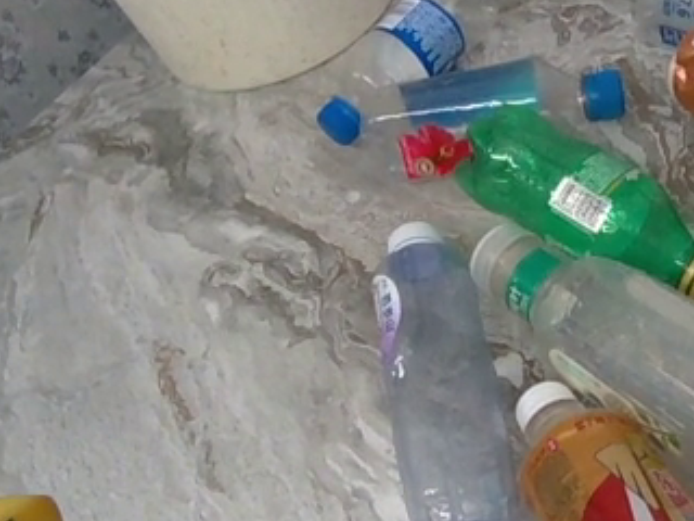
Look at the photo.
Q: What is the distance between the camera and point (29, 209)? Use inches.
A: Roughly 27.3 in
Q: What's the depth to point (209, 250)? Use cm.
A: Roughly 58.9 cm
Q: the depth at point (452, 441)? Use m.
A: Roughly 0.376 m
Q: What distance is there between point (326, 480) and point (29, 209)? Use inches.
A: Roughly 14.7 in
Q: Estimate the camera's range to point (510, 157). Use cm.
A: Roughly 45.3 cm
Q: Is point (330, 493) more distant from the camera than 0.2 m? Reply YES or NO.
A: YES
